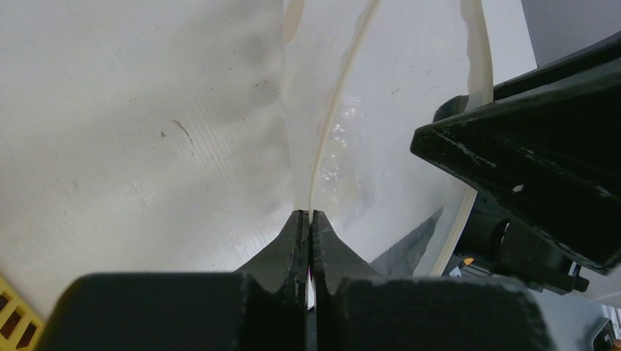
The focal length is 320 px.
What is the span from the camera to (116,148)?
262 millimetres

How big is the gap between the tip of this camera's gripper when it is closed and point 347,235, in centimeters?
21.5

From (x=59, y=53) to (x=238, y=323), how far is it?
0.999 ft

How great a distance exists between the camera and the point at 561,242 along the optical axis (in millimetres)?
107

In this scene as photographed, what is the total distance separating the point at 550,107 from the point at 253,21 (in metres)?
0.268

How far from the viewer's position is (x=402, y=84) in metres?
0.365

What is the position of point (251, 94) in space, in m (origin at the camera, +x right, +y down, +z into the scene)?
(-0.056, -0.084, 0.300)

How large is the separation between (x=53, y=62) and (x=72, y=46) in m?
0.018

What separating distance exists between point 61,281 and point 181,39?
0.738 feet

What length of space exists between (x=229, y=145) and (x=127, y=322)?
27.9 cm

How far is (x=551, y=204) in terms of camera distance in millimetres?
111

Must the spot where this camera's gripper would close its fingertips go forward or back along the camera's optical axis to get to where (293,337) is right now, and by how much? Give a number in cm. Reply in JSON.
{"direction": "back", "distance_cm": 9.0}

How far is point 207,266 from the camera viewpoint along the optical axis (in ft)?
0.985

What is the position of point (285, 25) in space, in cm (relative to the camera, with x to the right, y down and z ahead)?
(-2.4, -15.5, 30.6)

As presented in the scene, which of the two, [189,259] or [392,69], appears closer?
[189,259]

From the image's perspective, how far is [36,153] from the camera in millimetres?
242

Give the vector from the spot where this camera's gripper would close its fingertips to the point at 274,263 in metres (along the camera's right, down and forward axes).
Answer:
(-0.008, 0.003, -0.067)

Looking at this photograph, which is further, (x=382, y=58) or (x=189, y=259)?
(x=382, y=58)

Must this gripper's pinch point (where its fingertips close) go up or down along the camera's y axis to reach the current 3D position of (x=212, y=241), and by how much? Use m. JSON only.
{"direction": "down", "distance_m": 0.038}

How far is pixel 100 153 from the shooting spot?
258mm

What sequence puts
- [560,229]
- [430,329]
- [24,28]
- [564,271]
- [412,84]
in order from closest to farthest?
[430,329] → [560,229] → [24,28] → [564,271] → [412,84]

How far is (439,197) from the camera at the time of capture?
405 millimetres

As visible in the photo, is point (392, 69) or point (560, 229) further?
point (392, 69)

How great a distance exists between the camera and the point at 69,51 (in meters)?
0.244

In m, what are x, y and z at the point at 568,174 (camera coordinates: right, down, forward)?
(0.087, -0.003, 0.103)

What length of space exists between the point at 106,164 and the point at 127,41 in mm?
104

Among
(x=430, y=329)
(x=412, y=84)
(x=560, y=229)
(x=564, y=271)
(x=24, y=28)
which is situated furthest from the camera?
(x=412, y=84)
